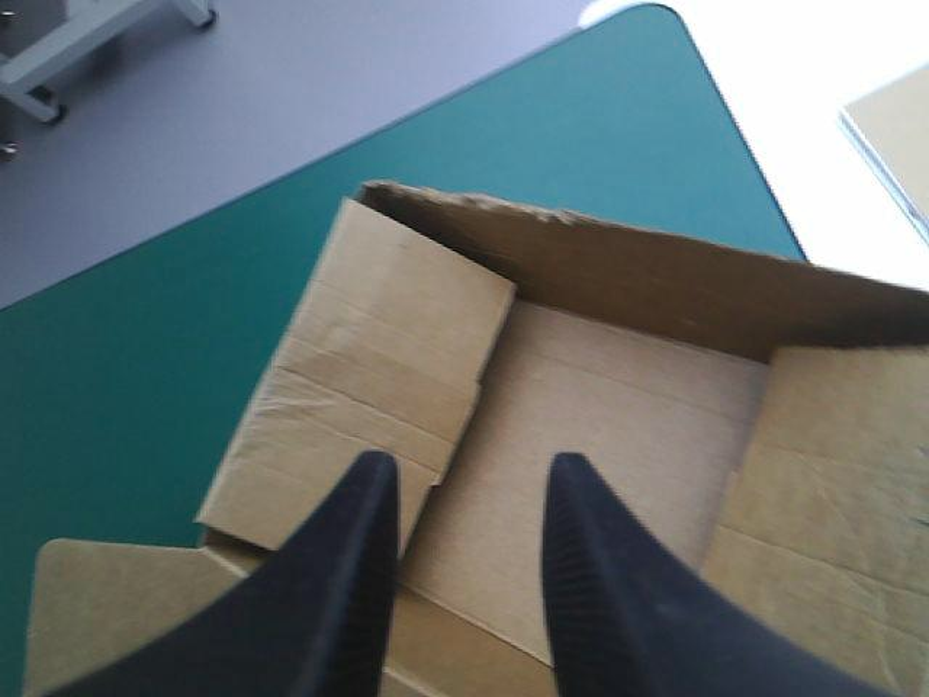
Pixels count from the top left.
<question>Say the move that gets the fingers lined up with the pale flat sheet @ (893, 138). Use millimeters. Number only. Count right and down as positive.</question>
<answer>(224, -25)</answer>
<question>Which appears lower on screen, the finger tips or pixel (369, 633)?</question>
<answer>pixel (369, 633)</answer>
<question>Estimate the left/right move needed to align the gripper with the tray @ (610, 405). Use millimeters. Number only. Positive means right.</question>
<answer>78</answer>
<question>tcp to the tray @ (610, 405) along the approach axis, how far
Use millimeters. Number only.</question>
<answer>244</answer>
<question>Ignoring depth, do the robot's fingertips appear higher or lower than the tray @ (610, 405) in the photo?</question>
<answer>lower</answer>
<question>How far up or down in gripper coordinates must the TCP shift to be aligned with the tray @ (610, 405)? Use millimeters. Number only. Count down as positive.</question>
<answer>111</answer>
